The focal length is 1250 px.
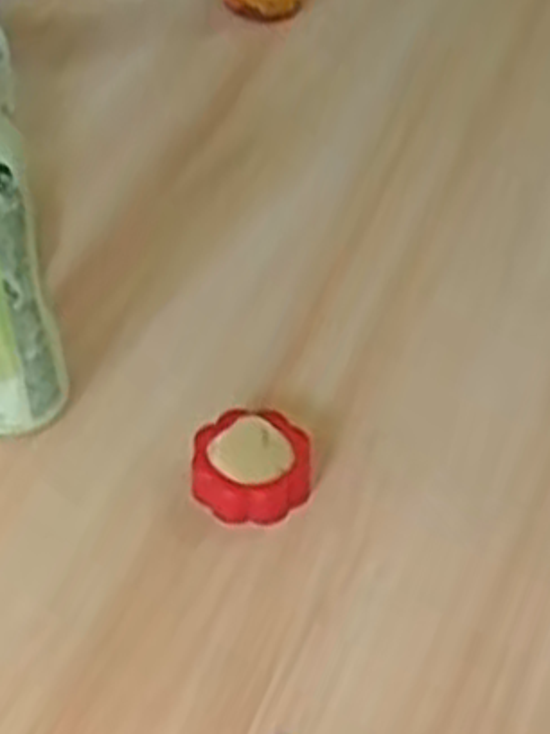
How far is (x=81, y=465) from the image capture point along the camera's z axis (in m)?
0.714

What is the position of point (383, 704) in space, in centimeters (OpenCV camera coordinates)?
(5.3, 16.4, 59.3)

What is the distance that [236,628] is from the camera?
62.7 centimetres

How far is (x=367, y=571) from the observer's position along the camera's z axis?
0.649 metres

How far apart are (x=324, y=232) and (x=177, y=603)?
1.553ft

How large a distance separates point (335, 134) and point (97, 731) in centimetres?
61.3

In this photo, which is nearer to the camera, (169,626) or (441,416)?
(169,626)

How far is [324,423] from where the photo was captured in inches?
28.06

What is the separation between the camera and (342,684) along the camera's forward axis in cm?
60.2

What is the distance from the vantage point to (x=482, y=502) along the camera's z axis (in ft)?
2.258

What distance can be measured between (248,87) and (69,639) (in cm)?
56.1

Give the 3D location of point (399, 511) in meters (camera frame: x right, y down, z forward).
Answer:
(0.068, 0.079, 0.676)

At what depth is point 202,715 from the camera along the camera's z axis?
23.26 inches

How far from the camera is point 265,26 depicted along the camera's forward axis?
1.015m

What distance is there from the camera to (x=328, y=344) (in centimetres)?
75.0

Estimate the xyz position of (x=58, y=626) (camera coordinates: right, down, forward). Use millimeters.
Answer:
(-109, 131, 626)

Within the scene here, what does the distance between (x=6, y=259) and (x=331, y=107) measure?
47.0 centimetres

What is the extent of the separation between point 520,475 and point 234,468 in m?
0.166

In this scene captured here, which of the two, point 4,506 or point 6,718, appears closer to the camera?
point 6,718

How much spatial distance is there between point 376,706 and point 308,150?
579 mm
